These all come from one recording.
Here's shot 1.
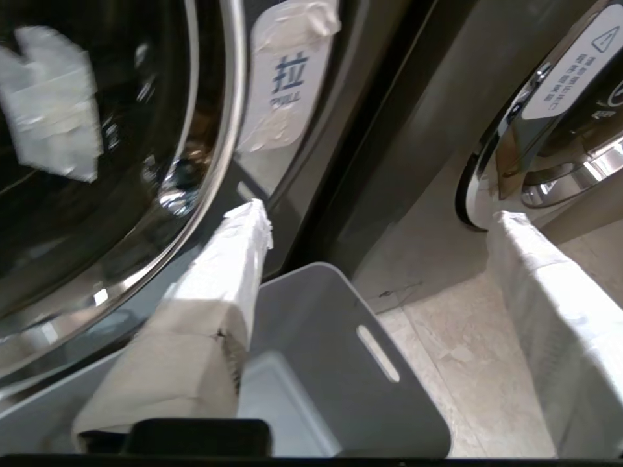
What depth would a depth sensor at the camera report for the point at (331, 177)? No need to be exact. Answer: 16 inches from the camera.
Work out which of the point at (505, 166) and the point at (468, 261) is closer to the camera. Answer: Pretty sure it's the point at (505, 166).
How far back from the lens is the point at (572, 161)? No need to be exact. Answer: 22 inches from the camera.
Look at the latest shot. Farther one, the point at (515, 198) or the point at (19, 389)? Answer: The point at (515, 198) is the more distant one.
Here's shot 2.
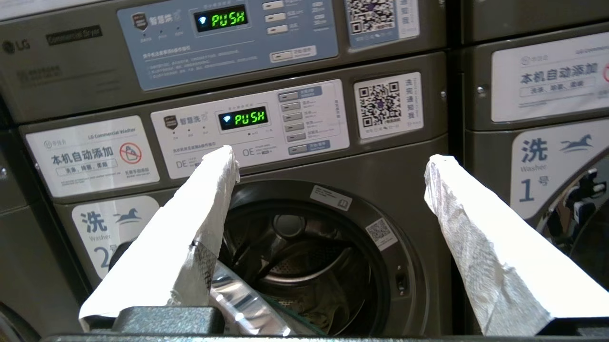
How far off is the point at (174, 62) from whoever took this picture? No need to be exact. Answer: Looks like 17 inches.
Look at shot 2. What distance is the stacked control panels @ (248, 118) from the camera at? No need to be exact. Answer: The stacked control panels @ (248, 118) sits about 18 inches away.
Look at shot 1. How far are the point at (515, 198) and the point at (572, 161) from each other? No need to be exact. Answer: About 4 inches, straight-line.
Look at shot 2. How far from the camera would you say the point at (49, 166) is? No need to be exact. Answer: That's 19 inches.
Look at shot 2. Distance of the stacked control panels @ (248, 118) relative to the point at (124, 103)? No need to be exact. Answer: Around 7 inches, point to point.
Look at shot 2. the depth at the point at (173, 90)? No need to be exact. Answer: Roughly 17 inches from the viewpoint.
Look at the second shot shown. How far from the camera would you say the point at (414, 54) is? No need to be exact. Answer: Its depth is about 18 inches.
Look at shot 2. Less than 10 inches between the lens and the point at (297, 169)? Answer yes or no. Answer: no
